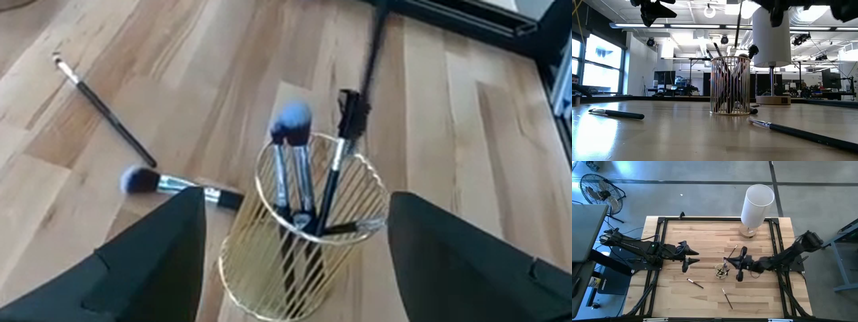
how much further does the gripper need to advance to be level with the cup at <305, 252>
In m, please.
0.149
